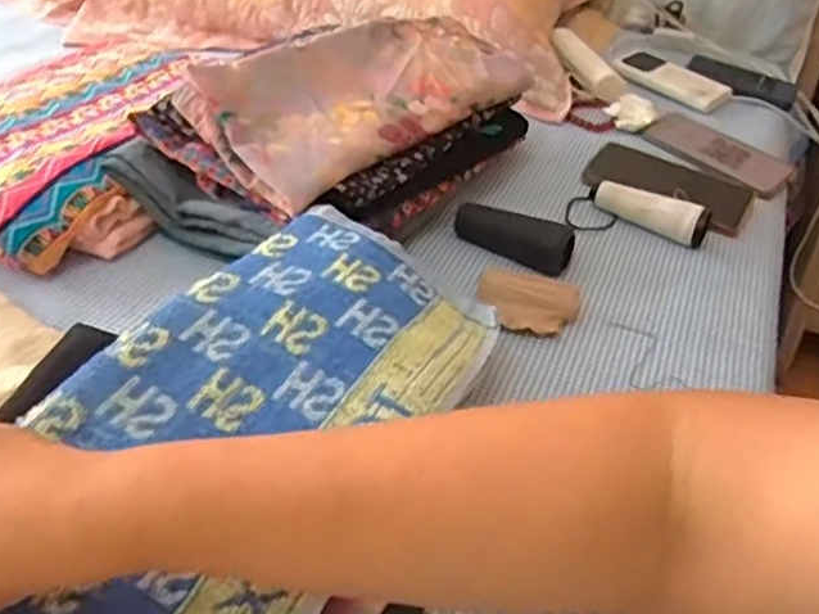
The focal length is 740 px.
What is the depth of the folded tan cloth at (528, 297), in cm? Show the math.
Edge pixels: (476, 291), (579, 313)
True size ≈ 8.2 cm
Apparent size = sqrt((579 - 476)^2 + (313 - 291)^2) = 105 px
Depth = focal length * true size / apparent size = 740 * 8.2 / 105 = 57.8 cm
